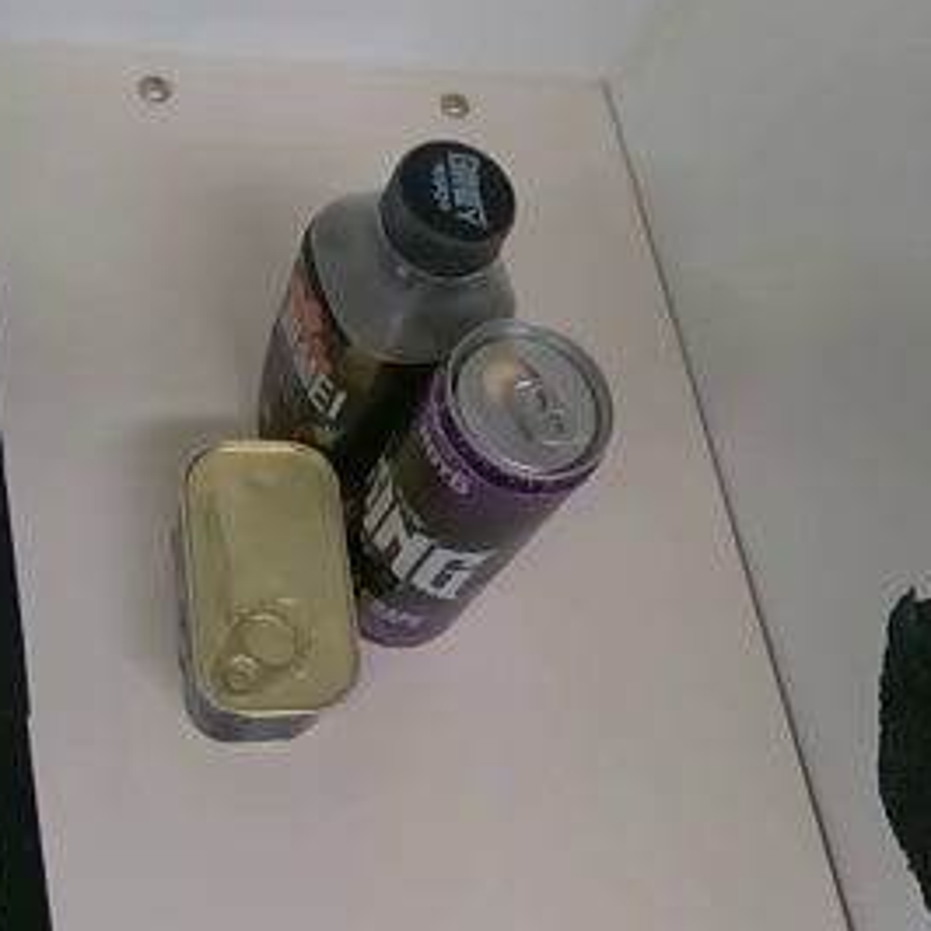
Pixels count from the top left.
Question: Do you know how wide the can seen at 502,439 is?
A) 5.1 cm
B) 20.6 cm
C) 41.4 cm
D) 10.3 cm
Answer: A

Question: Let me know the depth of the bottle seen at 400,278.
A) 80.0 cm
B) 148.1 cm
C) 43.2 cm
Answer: C

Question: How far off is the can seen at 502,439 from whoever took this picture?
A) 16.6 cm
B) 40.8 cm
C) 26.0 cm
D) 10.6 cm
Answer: B

